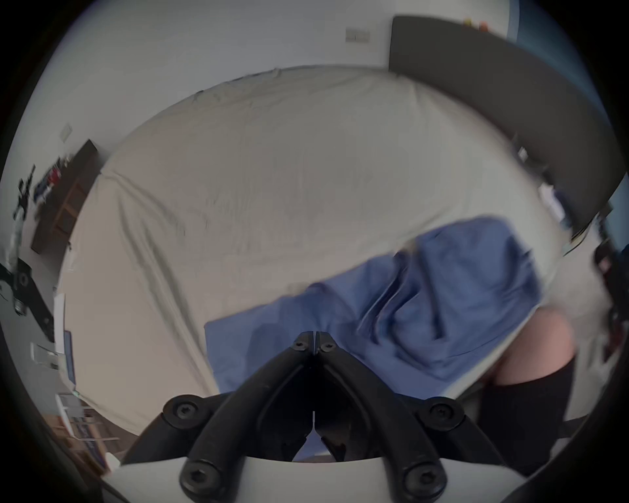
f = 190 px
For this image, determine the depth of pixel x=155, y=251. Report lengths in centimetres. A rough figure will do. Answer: 24cm.
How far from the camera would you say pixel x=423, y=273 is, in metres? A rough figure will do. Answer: 0.17m.
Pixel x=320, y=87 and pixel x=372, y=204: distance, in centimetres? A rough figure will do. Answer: 53cm.
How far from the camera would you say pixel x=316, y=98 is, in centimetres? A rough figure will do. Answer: 40cm.
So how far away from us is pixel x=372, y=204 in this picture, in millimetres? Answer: 227mm.
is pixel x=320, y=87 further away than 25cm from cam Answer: Yes.
